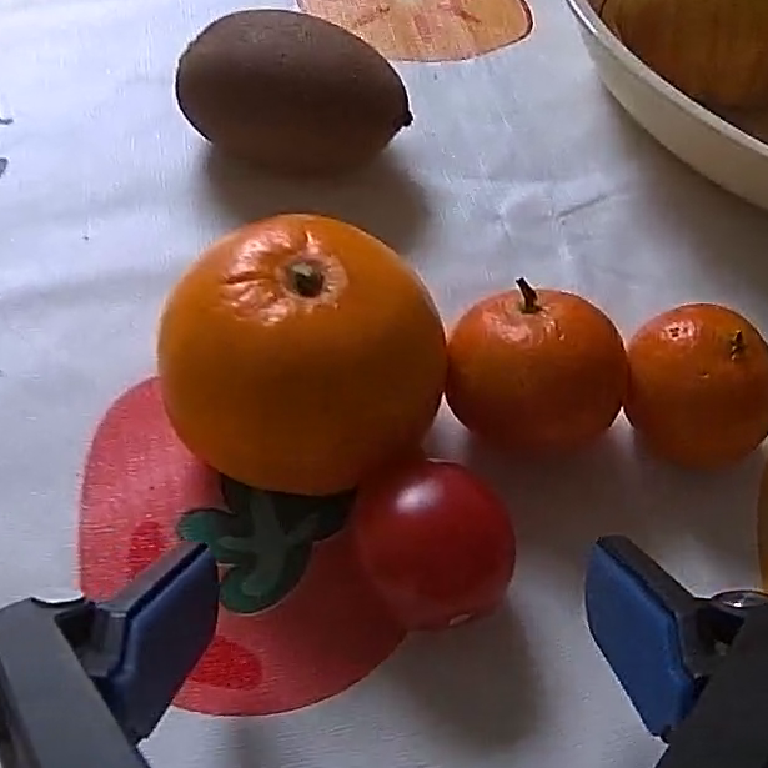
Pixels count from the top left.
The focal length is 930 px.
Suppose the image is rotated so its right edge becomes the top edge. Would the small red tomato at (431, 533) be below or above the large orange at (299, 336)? Above.
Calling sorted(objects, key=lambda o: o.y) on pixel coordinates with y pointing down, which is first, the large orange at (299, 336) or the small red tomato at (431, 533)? The large orange.
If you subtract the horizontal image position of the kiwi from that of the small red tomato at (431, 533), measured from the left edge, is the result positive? Yes.
